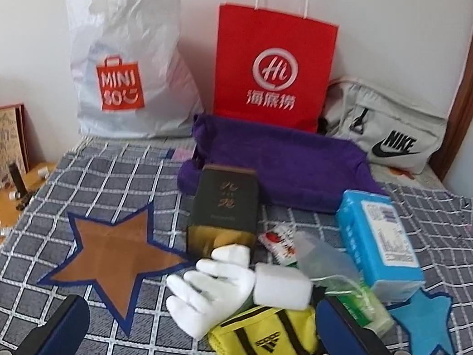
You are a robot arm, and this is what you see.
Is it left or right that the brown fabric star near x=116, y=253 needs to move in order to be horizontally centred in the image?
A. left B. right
B.
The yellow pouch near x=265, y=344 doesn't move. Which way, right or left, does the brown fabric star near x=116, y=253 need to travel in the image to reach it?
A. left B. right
B.
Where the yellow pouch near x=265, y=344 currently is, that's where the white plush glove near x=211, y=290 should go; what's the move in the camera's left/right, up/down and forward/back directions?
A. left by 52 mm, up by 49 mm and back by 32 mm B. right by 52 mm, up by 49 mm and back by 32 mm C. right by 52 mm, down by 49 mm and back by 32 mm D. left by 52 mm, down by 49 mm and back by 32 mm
C.
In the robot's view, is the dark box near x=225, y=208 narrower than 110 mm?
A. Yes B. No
A.
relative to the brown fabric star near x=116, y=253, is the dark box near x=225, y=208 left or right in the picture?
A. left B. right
B.
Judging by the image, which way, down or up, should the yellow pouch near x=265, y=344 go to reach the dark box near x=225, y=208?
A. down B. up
B.
